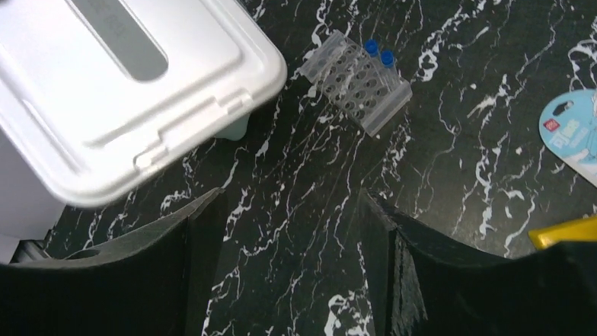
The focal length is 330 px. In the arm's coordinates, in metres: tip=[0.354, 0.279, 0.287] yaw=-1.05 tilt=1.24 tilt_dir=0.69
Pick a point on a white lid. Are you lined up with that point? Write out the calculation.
White lid: pixel (113, 88)
Spot straight below the gripper: (398, 238)
Offset right in the image ≈ -0.162 m
Offset up in the image ≈ 0.102 m
Image right, in the arm's axes = (cos(yaw), sin(yaw)) = (cos(-1.05), sin(-1.05)) = (0.498, -0.867)
Image up, in the arm's axes = (-sin(yaw), cos(yaw)) = (0.867, 0.498)
Move = offset right × image right + offset up × image up = -0.162 × (0.498, -0.867) + 0.102 × (0.867, 0.498) = (0.008, 0.191) m
Goal = tip + move = (0.354, 0.279) + (0.008, 0.191) = (0.362, 0.470) m
Length of the move = √(0.008² + 0.191²) = 0.191 m
Lined up (within 0.02 m)? 0.191 ≥ 0.02, so no
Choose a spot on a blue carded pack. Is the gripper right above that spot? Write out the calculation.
Blue carded pack: pixel (584, 123)
Spot straight below the gripper: (398, 238)
Offset right in the image ≈ 0.198 m
Offset up in the image ≈ 0.106 m
Image right, in the arm's axes = (cos(yaw), sin(yaw)) = (cos(-1.05), sin(-1.05)) = (0.498, -0.867)
Image up, in the arm's axes = (-sin(yaw), cos(yaw)) = (0.867, 0.498)
Move = offset right × image right + offset up × image up = 0.198 × (0.498, -0.867) + 0.106 × (0.867, 0.498) = (0.191, -0.119) m
Goal = tip + move = (0.354, 0.279) + (0.191, -0.119) = (0.545, 0.160) m
Length of the move = √(0.191² + (-0.119)²) = 0.225 m
Lined up (within 0.02 m)? 0.225 ≥ 0.02, so no
